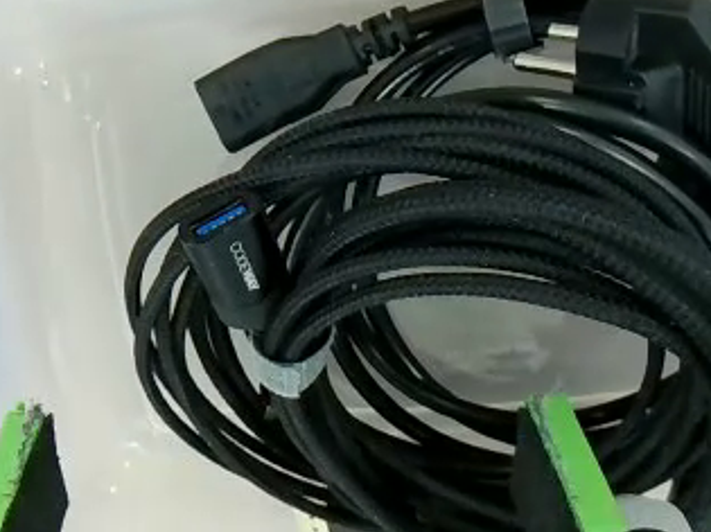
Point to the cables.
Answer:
(518, 264)

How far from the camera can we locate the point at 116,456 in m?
0.281

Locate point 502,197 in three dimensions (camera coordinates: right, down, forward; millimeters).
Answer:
(29, -13, 158)

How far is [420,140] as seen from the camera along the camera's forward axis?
0.166 meters

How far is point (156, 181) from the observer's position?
0.249 metres

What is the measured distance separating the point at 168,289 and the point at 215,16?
88 mm

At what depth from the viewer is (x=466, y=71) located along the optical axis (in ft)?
0.720

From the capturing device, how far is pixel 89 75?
0.237 m

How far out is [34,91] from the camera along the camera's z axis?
0.774 feet

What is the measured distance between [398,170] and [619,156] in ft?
0.153

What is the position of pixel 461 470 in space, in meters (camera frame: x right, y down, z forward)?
(0.030, 0.057, 0.221)

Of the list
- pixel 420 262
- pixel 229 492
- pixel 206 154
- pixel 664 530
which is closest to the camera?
pixel 664 530

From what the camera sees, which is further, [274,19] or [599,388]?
[599,388]

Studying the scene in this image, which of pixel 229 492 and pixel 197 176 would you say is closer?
pixel 197 176

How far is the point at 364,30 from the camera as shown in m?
0.208

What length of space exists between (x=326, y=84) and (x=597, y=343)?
0.391 feet

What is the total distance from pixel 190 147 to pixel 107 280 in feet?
0.178

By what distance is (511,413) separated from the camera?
0.249 m
